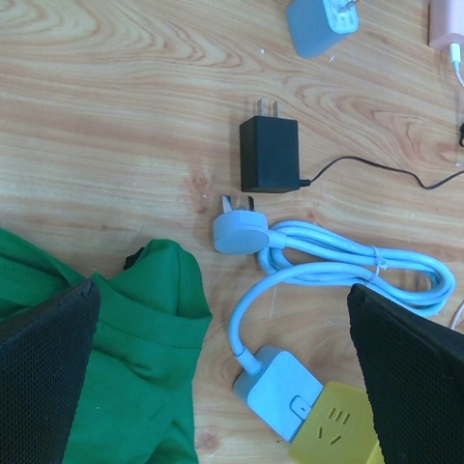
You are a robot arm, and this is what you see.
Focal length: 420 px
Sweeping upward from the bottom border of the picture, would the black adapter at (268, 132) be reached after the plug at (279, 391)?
Yes
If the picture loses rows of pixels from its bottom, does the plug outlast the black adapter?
No
